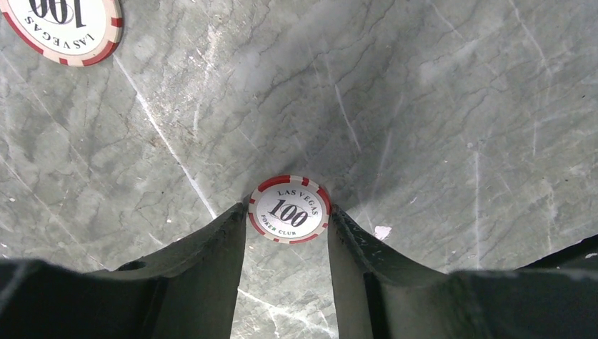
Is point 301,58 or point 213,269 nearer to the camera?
point 213,269

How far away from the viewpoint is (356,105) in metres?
0.124

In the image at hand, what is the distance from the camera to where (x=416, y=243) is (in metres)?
0.163

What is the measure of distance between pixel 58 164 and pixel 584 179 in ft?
0.796

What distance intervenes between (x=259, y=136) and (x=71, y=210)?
0.106m

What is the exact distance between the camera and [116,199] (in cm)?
15.0

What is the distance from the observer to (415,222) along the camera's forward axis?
0.508ft

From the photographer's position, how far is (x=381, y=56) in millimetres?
114

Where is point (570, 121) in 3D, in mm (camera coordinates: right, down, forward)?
(113, -20, 127)

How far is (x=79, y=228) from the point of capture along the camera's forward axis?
16.0 cm

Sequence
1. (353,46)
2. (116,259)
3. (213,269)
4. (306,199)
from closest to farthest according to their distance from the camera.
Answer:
(213,269) < (353,46) < (306,199) < (116,259)

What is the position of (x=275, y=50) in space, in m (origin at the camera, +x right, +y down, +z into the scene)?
(-0.009, -0.044, 0.114)

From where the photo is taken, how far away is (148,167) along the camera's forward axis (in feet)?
0.461

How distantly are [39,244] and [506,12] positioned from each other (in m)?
0.242

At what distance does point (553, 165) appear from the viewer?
13.7cm

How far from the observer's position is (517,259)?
168mm

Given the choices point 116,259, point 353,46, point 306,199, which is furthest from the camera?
point 116,259

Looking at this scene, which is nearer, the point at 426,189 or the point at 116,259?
the point at 426,189

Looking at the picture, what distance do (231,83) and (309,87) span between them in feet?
0.101

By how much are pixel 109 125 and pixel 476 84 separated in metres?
0.150

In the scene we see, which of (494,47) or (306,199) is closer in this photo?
(494,47)

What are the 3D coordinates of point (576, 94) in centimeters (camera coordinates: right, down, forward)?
(11.0, -3.0, 12.1)

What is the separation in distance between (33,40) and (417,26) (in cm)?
13.9
